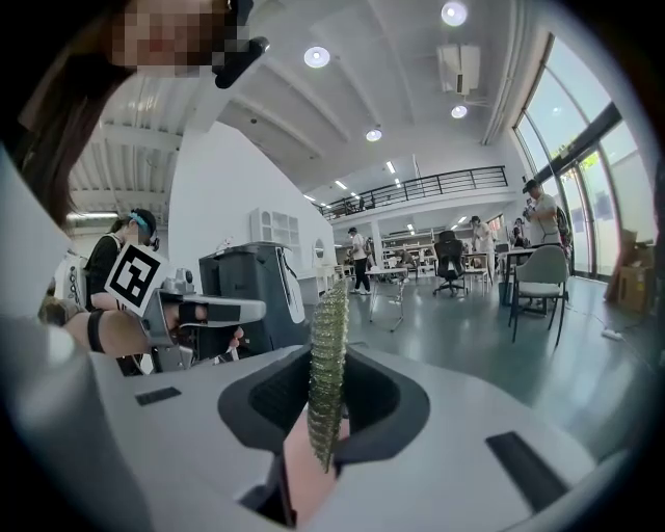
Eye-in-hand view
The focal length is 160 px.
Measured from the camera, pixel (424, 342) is one hundred twenty-three centimetres away.
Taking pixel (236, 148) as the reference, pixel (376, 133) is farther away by one hundred sixty-seven centimetres.
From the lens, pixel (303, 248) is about three hundred forty-six centimetres away.
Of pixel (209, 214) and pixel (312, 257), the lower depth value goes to pixel (209, 214).
